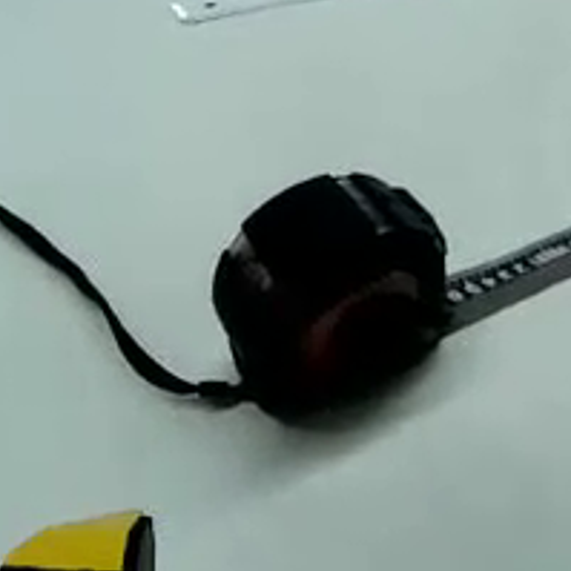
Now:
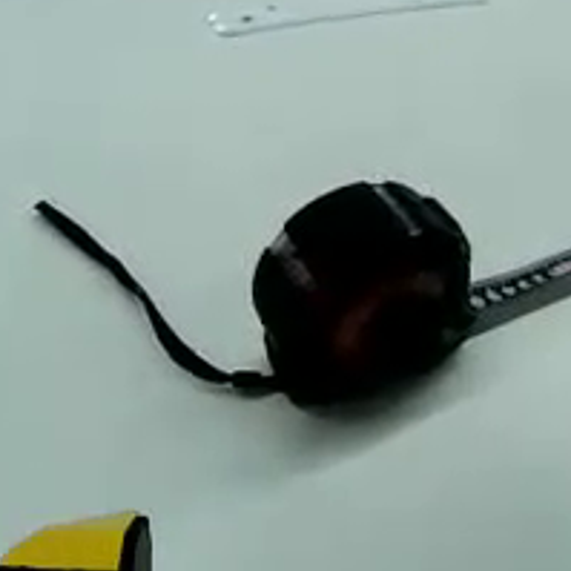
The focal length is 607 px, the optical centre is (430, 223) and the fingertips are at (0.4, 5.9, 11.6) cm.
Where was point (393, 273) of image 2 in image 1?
[362, 273]
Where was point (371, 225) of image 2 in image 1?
[337, 223]
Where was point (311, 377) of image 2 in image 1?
[281, 385]
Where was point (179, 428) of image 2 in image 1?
[148, 438]
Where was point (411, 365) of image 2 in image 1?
[389, 367]
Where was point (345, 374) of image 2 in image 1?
[318, 380]
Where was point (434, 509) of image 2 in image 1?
[421, 516]
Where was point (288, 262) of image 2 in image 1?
[248, 266]
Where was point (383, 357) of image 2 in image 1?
[356, 361]
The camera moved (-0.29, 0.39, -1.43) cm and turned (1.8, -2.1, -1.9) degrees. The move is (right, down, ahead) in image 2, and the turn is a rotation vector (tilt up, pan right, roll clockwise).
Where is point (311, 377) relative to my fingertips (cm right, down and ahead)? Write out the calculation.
Same point in image 1: (281, 385)
Lens distortion: small
Corrected for the turn = (281, 385) rotated by (-1.8, 2.1, 1.9) degrees = (298, 399)
Parallax in y = 399 - 377 = 22 px
Pixels from centre = 399 - 223 = 176 px
Depth = (focal length * move down - pixels from centre * move ahead) / parallax = (607 * 0.39 - 176 * (-1.43)) / 22 = (236.73 - (-251.68)) / 22 = 488.41 / 22 = 22.2 cm
Right of the camera ~ -4.5 cm
Down from the camera ~ 5.8 cm
From the fingertips = (right, down, depth) - fingertips = (-4.5, 5.8, 22.2) - (0.4, 5.9, 11.6) = (-4.9, -0.1, 10.6) cm
Between the fingers? no
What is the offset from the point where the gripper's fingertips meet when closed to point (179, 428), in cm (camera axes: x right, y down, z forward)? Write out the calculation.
Same point in image 1: (148, 438)
Lens distortion: too large to triangulate
Depth by eye ~ 22.3 cm
Right of the camera ~ -10.2 cm
Down from the camera ~ 8.4 cm
From the fingertips = (right, down, depth) - fingertips = (-10.2, 8.4, 22.3) - (0.4, 5.9, 11.6) = (-10.6, 2.5, 10.7) cm
Between the fingers? no
